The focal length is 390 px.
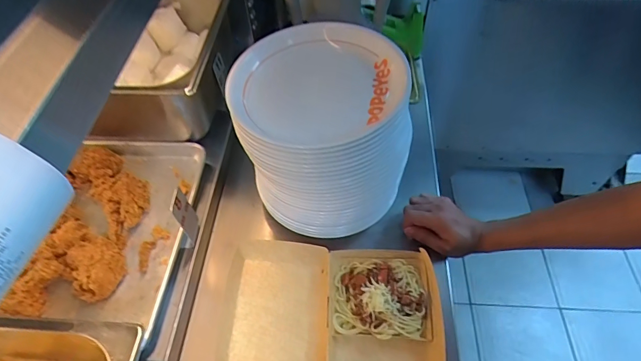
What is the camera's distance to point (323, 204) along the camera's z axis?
500mm

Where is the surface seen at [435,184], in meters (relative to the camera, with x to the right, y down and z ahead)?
(0.336, 0.012, 1.146)

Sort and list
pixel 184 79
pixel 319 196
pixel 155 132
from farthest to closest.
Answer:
pixel 155 132
pixel 184 79
pixel 319 196

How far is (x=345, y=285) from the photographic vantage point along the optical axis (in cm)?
53.5

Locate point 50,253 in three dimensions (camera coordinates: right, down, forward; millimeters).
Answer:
(-348, 94, 505)

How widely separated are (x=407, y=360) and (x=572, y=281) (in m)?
1.136

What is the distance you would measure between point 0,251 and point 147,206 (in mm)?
397

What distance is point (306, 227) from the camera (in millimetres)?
556

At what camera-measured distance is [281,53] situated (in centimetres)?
57.3

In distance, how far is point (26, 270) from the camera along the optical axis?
1.596 ft

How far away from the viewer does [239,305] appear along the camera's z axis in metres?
0.520

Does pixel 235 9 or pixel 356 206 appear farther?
pixel 235 9

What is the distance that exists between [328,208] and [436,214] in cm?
16.5

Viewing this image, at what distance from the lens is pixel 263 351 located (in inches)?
19.46

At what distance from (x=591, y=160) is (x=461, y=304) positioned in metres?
0.653

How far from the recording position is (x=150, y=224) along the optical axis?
0.567 m

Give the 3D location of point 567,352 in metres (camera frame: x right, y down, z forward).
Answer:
(0.787, 0.545, 1.245)

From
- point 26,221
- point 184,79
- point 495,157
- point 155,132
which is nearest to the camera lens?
point 26,221

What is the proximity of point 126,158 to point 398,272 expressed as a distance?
0.464 metres

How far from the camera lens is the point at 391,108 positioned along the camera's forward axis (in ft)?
1.514

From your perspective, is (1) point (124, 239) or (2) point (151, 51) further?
(2) point (151, 51)

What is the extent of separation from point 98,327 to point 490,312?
4.076ft

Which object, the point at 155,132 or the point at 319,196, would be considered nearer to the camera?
the point at 319,196
